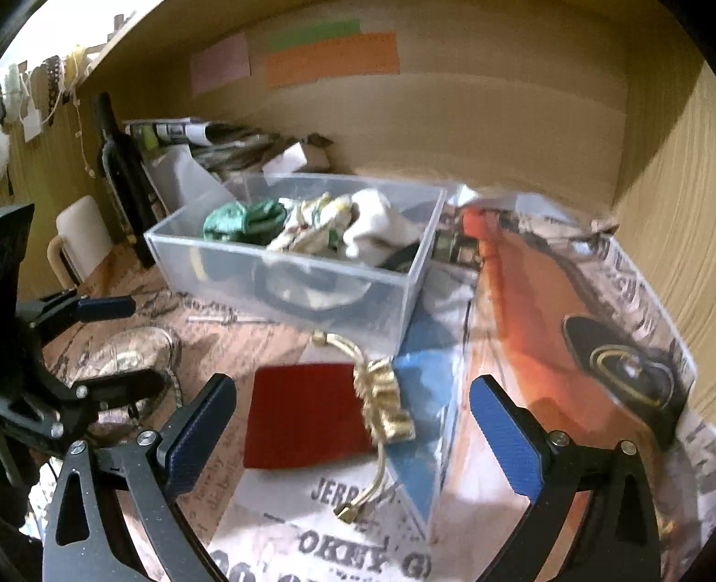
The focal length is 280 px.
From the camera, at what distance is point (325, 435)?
5.53 inches

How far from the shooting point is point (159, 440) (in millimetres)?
60

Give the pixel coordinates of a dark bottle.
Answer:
(122, 165)

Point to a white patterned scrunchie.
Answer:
(313,225)

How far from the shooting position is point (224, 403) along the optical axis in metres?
0.094

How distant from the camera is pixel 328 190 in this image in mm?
306

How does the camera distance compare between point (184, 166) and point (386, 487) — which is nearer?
point (386, 487)

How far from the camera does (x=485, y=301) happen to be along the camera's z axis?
23.3cm

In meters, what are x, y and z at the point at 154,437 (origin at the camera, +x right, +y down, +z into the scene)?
(-0.060, 0.043, 0.060)

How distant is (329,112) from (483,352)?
36.6cm

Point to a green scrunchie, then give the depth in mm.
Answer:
[242,218], 228 mm

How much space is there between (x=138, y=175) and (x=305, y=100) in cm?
26.3

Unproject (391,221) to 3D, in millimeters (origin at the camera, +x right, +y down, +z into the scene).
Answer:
(26, -53, 212)

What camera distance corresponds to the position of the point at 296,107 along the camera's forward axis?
14.12 inches

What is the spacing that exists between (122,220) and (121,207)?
23 mm

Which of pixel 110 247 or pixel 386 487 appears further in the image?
pixel 110 247

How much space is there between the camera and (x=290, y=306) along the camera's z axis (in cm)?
20.5

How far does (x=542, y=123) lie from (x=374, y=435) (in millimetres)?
382

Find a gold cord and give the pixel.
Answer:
(383,400)

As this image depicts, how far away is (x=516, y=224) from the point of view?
1.160 feet

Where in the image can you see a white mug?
[76, 239]

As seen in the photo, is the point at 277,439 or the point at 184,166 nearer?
the point at 277,439

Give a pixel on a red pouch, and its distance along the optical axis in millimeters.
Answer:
[304,417], 150 millimeters
